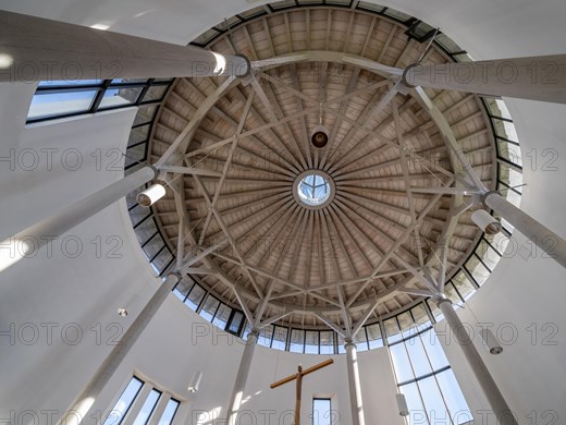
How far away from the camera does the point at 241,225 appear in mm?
19406

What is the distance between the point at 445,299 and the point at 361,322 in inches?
196

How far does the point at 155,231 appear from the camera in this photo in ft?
60.6

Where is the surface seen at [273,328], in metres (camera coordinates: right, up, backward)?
(-0.58, -7.71, -21.03)

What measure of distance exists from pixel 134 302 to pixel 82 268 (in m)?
2.44

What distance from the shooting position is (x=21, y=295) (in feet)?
34.7

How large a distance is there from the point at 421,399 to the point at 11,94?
1947 centimetres

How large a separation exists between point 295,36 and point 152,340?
1530 centimetres

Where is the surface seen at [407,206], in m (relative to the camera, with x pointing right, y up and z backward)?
(7.10, 0.34, -17.69)

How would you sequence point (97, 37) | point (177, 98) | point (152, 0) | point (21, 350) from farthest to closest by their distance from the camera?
1. point (177, 98)
2. point (21, 350)
3. point (152, 0)
4. point (97, 37)

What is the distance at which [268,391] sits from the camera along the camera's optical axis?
56.0 feet

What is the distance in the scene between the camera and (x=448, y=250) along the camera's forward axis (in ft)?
57.5

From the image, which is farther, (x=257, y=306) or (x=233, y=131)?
(x=257, y=306)

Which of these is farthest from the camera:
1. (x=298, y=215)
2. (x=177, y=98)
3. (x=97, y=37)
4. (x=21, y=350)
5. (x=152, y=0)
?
(x=298, y=215)

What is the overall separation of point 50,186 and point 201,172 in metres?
5.37

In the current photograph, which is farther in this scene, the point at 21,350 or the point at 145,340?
the point at 145,340

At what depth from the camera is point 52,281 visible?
11815 mm

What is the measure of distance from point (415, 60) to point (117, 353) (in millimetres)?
15676

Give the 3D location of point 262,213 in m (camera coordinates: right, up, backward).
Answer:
(-1.17, -0.03, -19.08)

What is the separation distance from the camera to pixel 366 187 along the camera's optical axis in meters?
18.0

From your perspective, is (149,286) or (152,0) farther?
(149,286)

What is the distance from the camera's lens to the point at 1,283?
1001 cm

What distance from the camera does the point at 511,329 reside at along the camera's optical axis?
12.6 meters
